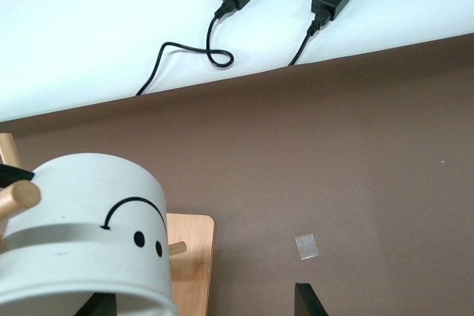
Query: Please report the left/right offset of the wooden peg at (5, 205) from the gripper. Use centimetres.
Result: left by 6.4
